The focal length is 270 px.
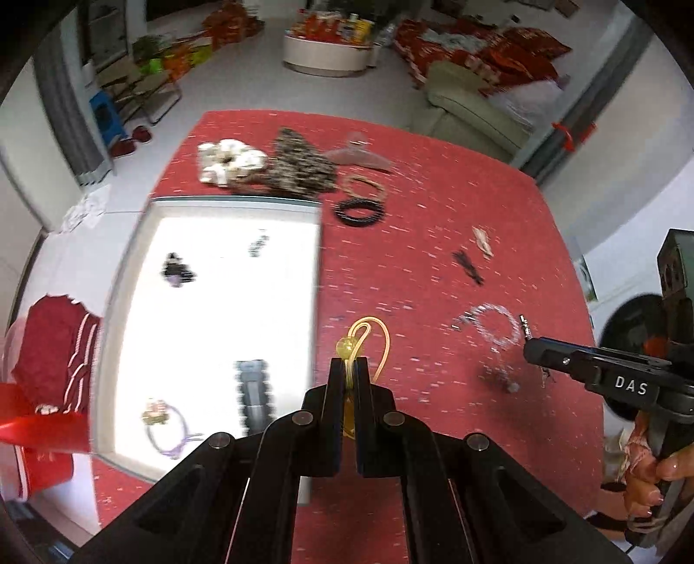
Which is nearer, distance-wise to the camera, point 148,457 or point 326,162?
point 148,457

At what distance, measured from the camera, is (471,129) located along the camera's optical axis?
909 mm

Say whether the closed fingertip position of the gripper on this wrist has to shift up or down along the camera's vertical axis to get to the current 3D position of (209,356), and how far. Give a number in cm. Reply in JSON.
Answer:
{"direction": "down", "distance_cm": 2.1}

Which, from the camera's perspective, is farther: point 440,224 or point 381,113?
point 381,113

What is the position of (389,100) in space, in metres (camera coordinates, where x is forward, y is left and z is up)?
(1.639, -0.301, 1.505)

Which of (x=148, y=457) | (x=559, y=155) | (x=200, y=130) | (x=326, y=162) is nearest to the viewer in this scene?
(x=148, y=457)

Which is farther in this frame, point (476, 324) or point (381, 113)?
point (381, 113)

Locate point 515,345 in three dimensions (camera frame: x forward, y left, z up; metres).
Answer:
(0.301, -0.219, -0.064)

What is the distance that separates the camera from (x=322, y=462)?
0.069 metres

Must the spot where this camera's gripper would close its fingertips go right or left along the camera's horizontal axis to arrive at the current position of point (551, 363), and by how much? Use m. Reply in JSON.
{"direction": "right", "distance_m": 0.143}

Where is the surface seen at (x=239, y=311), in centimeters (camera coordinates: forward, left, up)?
(24.4, 10.7, -1.4)

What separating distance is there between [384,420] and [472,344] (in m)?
0.247

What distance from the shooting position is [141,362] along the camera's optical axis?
0.200 m

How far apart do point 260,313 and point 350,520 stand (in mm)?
221

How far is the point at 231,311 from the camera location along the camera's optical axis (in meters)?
0.242

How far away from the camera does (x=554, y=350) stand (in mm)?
145

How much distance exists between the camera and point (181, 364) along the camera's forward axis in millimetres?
211

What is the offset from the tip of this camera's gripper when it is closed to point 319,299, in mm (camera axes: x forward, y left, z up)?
(140, 31, 32)

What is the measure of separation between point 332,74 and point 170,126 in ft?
4.434

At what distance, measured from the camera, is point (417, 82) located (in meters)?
1.891

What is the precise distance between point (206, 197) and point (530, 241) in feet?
1.676

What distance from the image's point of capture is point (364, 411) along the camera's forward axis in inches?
3.37

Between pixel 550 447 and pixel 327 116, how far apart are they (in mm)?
659

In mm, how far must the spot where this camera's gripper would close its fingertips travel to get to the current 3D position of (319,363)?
120

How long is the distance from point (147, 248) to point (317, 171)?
0.752ft

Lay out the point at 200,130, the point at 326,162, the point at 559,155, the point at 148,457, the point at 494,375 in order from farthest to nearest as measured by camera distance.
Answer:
1. the point at 559,155
2. the point at 200,130
3. the point at 326,162
4. the point at 494,375
5. the point at 148,457

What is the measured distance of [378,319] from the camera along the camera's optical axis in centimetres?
27.5
